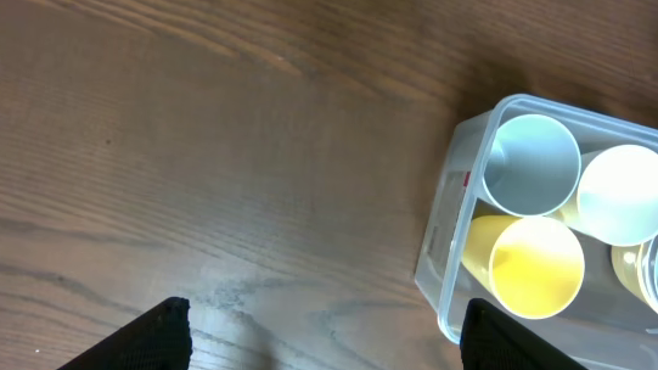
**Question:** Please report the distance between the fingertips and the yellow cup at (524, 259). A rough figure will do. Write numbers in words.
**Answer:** two hundred eighty-six millimetres

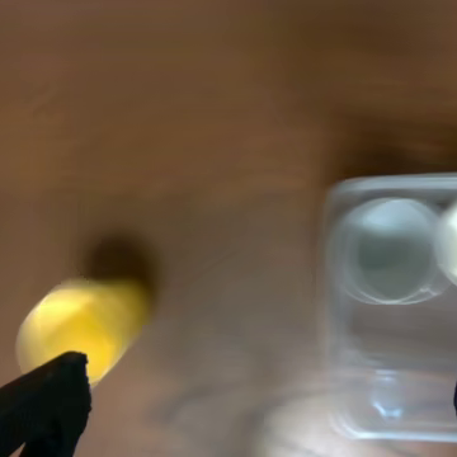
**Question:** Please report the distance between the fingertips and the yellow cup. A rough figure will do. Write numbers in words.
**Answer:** two hundred sixty-eight millimetres

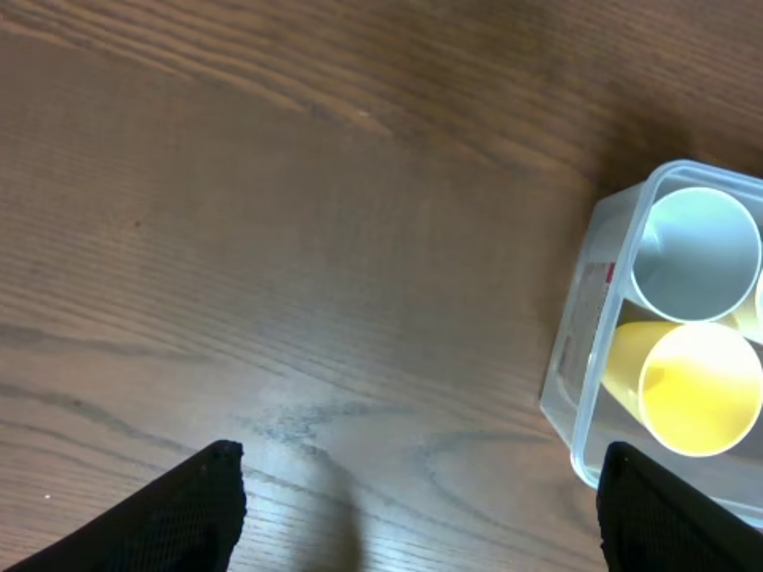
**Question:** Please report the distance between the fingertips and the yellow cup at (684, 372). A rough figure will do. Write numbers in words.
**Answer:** two hundred eighty-three millimetres

